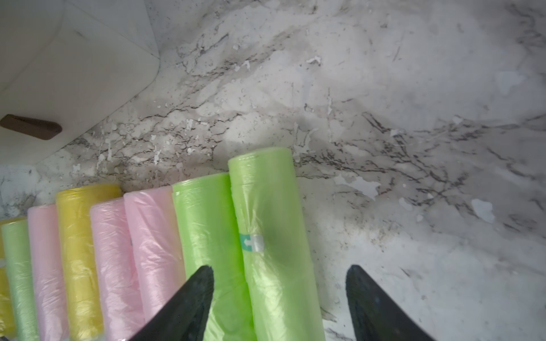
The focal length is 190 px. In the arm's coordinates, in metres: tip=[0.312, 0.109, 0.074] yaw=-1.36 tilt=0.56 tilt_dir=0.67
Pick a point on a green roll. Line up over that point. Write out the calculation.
Green roll: at (279, 274)
Spot straight below the gripper: (287, 256)
Gap right in the image ~ -0.004 m
Gap up in the image ~ -0.010 m
Image right, in the arm's axes = (cos(yaw), sin(yaw)) = (cos(-1.36), sin(-1.36)) = (0.209, -0.978)
Image up, in the arm's axes = (-sin(yaw), cos(yaw)) = (0.978, 0.209)
Move = gap right * image right + gap up * image up = -0.004 * (0.209, -0.978) + (-0.010) * (0.978, 0.209) = (-0.011, 0.002) m
Goal = tip + move = (0.312, 0.109) + (-0.011, 0.002) = (0.301, 0.111) m
Length of the move = sqrt((-0.011)**2 + 0.002**2) = 0.011 m
Lined up before moving (within 0.02 m)? 0.011 < 0.02, so yes
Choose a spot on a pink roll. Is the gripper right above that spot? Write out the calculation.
Pink roll: at (114, 258)
Spot straight below the gripper: (287, 256)
Gap right in the image ~ -0.149 m
Gap up in the image ~ -0.018 m
Image right, in the arm's axes = (cos(yaw), sin(yaw)) = (cos(-1.36), sin(-1.36)) = (0.209, -0.978)
Image up, in the arm's axes = (-sin(yaw), cos(yaw)) = (0.978, 0.209)
Move = gap right * image right + gap up * image up = -0.149 * (0.209, -0.978) + (-0.018) * (0.978, 0.209) = (-0.049, 0.142) m
Goal = tip + move = (0.312, 0.109) + (-0.049, 0.142) = (0.263, 0.251) m
Length of the move = sqrt((-0.049)**2 + 0.142**2) = 0.150 m
Lined up (within 0.02 m)? 0.150 >= 0.02, so no
